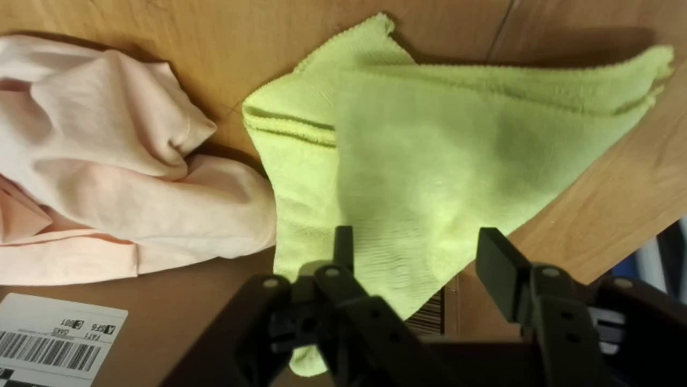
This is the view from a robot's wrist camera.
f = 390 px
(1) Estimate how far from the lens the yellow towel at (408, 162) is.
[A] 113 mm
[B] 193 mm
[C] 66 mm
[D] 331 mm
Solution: B
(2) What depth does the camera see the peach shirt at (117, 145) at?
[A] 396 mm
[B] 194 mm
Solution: B
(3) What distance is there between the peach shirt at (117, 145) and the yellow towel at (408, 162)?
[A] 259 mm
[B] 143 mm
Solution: B
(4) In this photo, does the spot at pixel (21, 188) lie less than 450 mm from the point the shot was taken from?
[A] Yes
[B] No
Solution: A
